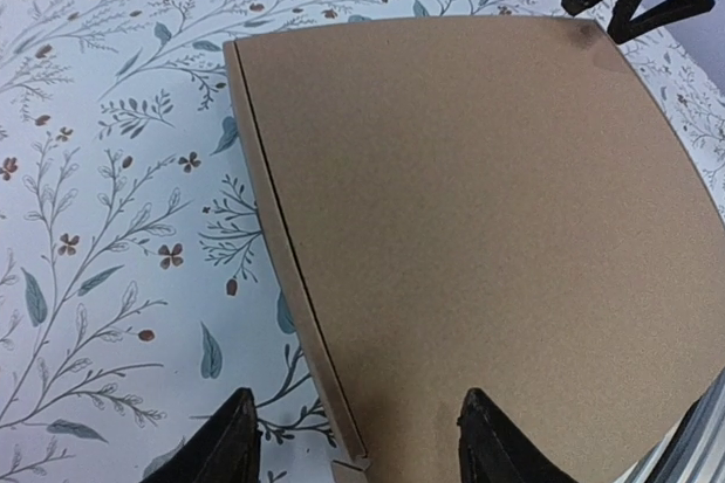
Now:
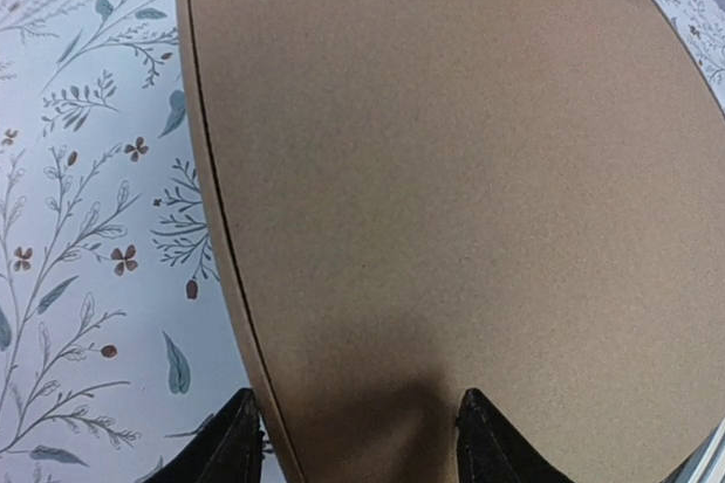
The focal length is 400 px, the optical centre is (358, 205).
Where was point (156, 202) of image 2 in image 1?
[205, 210]
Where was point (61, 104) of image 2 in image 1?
[119, 113]
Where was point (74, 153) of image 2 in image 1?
[129, 158]
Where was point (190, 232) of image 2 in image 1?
[234, 238]
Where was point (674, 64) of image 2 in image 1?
[653, 127]
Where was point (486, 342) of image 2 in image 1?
[489, 329]
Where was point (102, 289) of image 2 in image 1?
[146, 279]
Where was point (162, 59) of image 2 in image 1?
[216, 87]
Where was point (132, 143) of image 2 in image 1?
[186, 156]
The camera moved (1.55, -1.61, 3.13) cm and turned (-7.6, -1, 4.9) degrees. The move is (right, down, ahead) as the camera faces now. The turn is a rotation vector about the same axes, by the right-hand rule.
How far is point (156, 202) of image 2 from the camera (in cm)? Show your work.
In image 1: (205, 210)
Lens distortion: too large to triangulate
Depth by eye ≈ 16.8 cm
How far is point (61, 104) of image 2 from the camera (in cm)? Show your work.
In image 1: (119, 113)
Lens distortion: too large to triangulate
Depth by eye ≈ 17.7 cm
